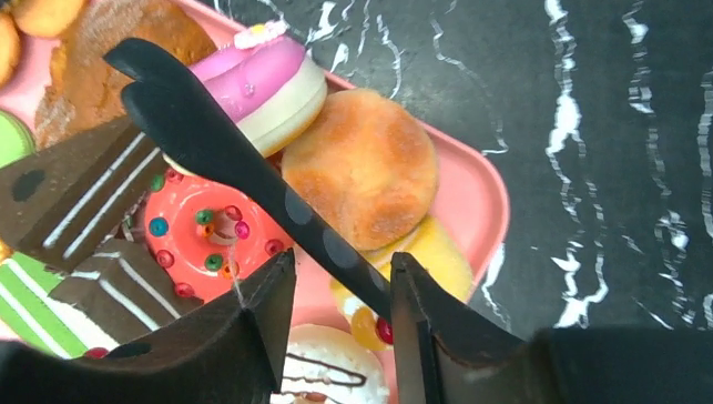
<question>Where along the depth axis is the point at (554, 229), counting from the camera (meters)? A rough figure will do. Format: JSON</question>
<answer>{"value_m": 0.24}</answer>
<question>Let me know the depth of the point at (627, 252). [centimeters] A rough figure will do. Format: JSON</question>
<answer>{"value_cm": 24}</answer>
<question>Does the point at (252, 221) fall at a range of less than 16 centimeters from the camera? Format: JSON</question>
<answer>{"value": false}</answer>
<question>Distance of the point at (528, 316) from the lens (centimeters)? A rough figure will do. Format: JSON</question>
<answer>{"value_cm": 24}</answer>
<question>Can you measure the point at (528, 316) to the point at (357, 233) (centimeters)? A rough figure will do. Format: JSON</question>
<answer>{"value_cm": 11}</answer>
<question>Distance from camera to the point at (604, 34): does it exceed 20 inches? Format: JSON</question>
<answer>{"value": false}</answer>
